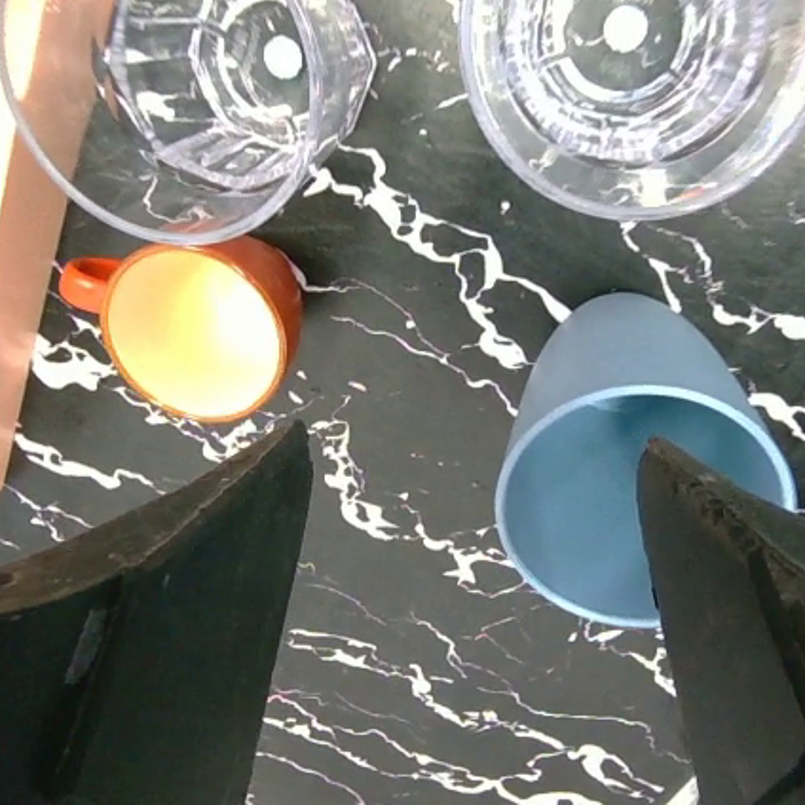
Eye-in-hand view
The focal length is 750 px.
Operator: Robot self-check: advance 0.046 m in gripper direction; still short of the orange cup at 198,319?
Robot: yes
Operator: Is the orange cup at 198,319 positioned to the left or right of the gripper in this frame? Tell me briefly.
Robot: The orange cup at 198,319 lies to the gripper's left.
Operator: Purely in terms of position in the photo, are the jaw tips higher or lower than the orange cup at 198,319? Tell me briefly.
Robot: The jaw tips are lower in the photo.
